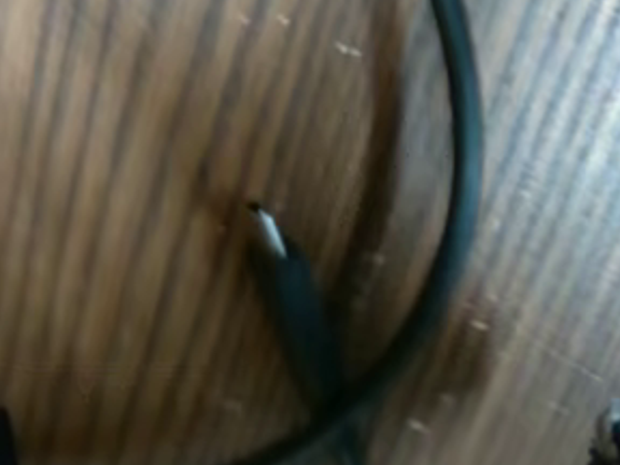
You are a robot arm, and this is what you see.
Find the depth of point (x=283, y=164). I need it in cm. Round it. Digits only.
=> 10
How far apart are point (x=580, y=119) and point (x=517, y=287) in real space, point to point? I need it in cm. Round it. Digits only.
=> 3
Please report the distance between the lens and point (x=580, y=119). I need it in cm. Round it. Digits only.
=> 10
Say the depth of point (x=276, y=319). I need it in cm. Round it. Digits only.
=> 11
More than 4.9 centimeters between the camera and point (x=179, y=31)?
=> Yes
